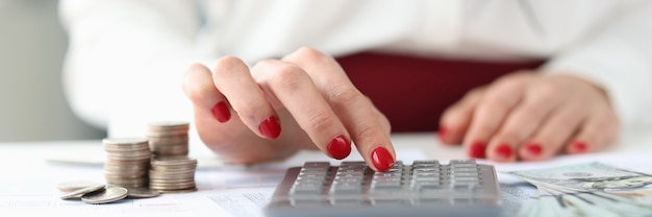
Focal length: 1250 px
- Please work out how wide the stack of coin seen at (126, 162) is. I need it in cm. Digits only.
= 2.5
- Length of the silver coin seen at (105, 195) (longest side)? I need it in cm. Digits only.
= 2.4
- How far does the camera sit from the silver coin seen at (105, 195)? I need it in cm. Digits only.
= 63.2
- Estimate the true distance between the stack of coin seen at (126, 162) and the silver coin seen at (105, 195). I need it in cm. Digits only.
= 3.7
